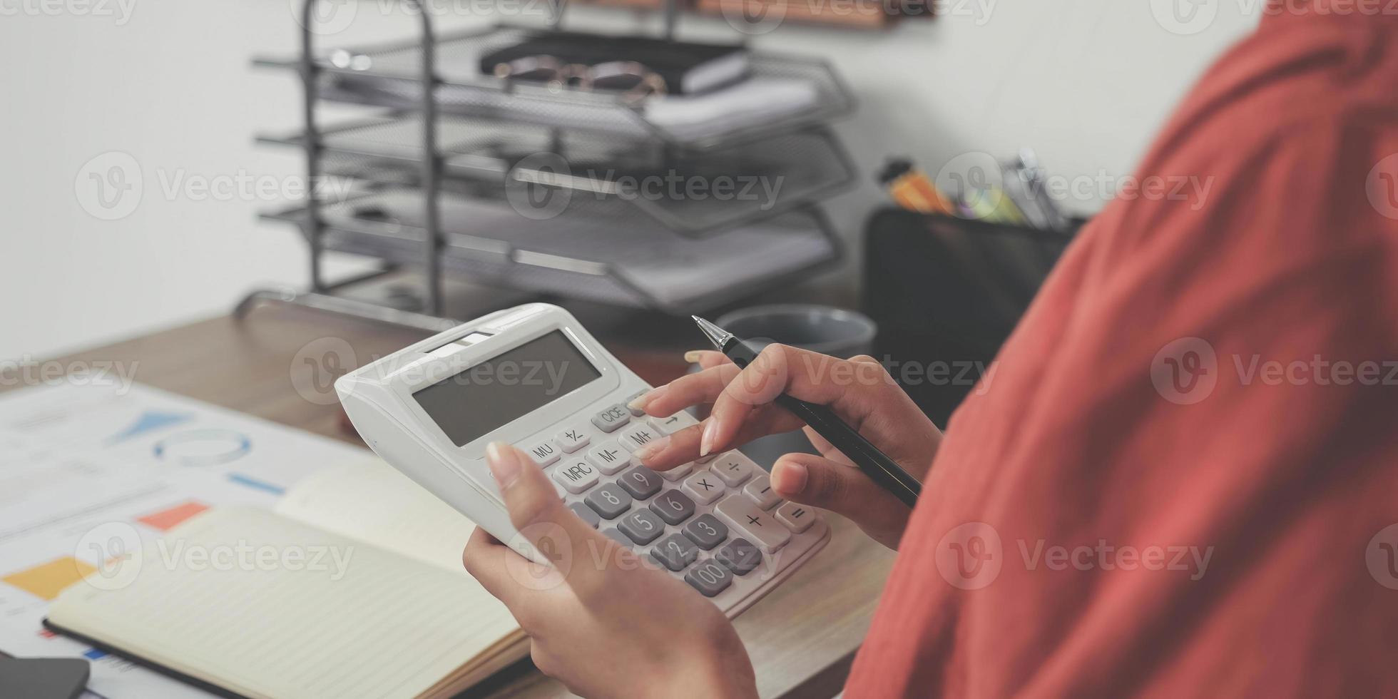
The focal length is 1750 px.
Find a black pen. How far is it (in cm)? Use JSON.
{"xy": [824, 422], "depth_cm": 73.1}
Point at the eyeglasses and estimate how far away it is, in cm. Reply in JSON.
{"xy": [586, 75], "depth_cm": 115.6}
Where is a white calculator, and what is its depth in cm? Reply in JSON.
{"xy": [575, 451], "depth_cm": 72.2}
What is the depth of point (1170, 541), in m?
0.47
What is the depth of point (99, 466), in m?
0.92
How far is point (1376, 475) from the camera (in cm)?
47.3
